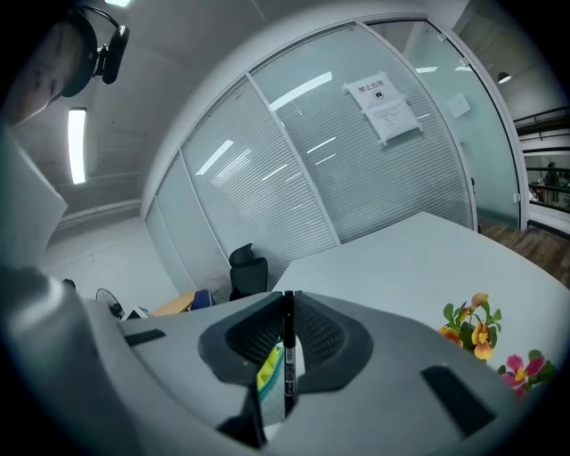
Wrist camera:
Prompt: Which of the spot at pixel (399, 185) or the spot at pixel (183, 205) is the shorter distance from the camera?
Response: Of the spot at pixel (399, 185) and the spot at pixel (183, 205), nearest the camera position is the spot at pixel (399, 185).

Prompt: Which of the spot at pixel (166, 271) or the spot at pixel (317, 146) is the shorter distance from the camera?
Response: Of the spot at pixel (166, 271) and the spot at pixel (317, 146), nearest the camera position is the spot at pixel (317, 146).

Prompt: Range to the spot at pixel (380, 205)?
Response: The spot at pixel (380, 205) appears at a camera distance of 77.1 centimeters.

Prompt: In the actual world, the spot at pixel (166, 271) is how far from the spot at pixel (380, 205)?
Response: The vector from the spot at pixel (166, 271) to the spot at pixel (380, 205) has a length of 360.0 centimeters.

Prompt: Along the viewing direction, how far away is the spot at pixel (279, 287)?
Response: The distance from the camera to the spot at pixel (279, 287) comes out to 73.8 centimeters.

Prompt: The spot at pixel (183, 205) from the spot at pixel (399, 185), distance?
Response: distance from the spot at pixel (183, 205) to the spot at pixel (399, 185) is roughly 215.3 centimeters

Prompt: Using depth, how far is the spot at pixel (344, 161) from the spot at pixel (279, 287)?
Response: The spot at pixel (279, 287) lies at a distance from the spot at pixel (344, 161) of about 87.4 centimeters.

